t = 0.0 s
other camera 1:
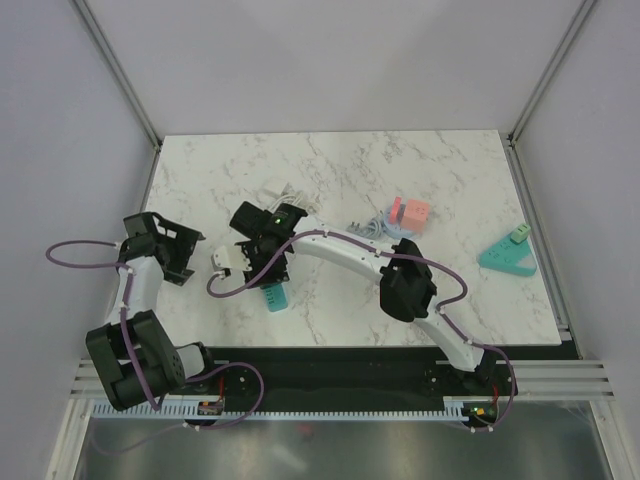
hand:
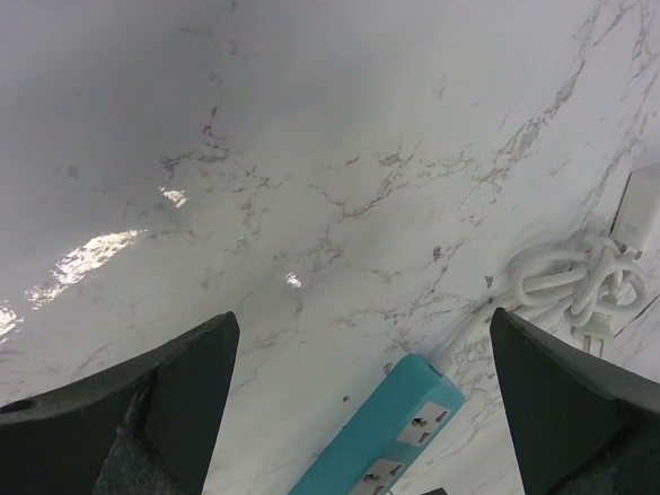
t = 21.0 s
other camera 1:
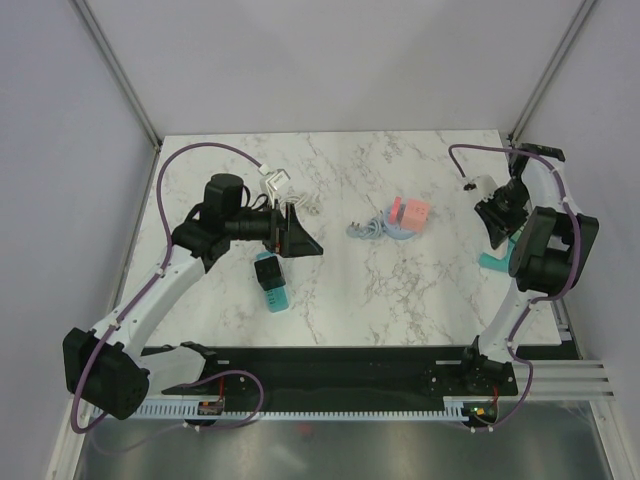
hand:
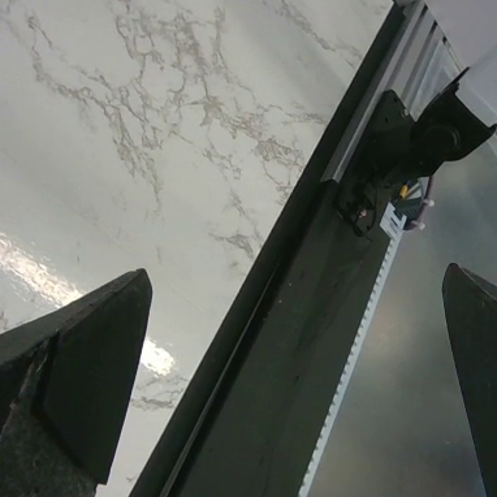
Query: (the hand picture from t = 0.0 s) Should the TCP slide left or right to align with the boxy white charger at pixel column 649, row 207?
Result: To grasp the boxy white charger at pixel column 649, row 207, the jaws have to slide right.
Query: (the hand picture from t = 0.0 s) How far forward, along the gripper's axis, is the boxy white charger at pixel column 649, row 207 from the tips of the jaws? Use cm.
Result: Along where the gripper points, the separation between its tips and the boxy white charger at pixel column 649, row 207 is 16.3 centimetres.
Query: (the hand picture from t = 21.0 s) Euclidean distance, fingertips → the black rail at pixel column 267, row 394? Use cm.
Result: The distance separating the black rail at pixel column 267, row 394 from the fingertips is 32.2 centimetres.
